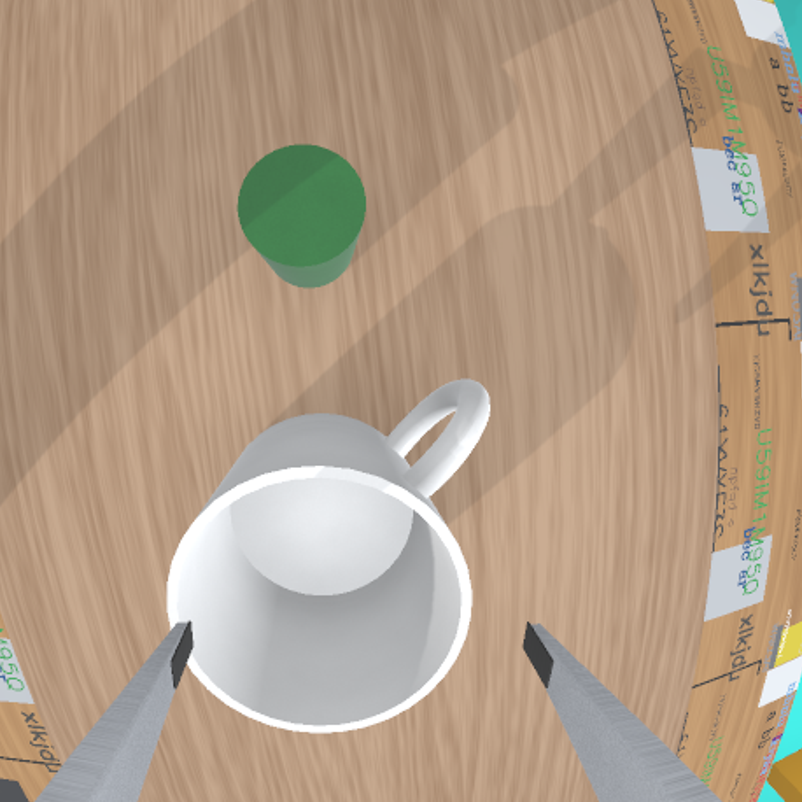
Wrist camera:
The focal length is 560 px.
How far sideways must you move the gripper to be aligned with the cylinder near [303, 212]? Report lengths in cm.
Left by 1.5 centimetres.

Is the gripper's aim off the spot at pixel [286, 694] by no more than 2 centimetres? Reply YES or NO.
NO.

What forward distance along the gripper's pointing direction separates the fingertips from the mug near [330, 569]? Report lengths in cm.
9.6 centimetres.

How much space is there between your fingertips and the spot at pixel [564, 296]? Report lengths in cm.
16.9 centimetres.

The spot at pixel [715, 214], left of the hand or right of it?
Right.

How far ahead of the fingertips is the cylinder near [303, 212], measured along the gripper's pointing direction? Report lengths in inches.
1.2 inches.

